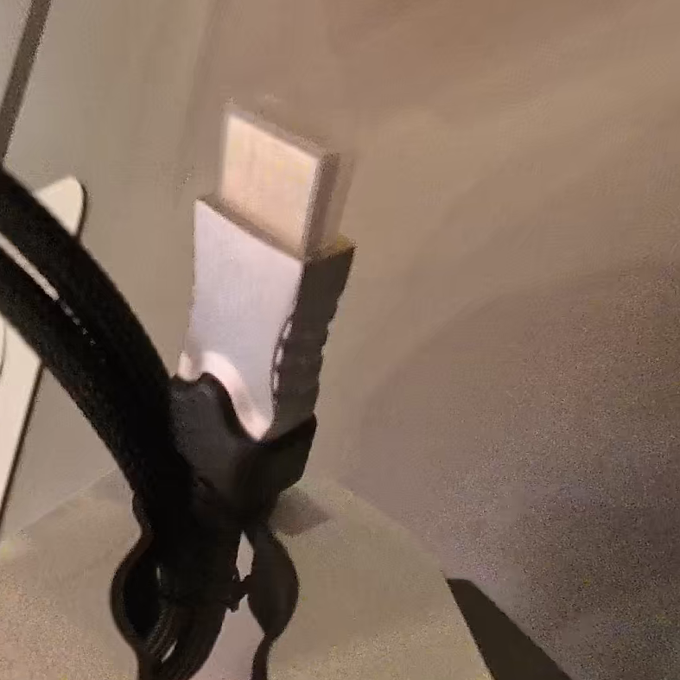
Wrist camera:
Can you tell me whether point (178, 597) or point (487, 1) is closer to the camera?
point (178, 597)

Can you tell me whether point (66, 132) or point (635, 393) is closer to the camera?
point (635, 393)

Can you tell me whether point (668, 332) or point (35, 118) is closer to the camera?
point (668, 332)

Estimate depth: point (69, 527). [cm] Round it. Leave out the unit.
9

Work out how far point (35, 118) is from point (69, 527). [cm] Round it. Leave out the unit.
45

